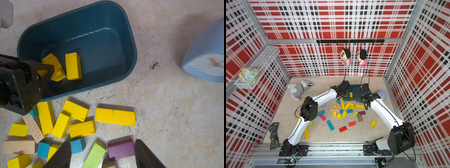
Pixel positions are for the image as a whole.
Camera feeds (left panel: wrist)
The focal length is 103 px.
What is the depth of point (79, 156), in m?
0.250
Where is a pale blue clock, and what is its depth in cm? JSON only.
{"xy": [216, 52], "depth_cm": 16.2}
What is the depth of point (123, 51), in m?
0.261
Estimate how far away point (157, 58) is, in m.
0.255
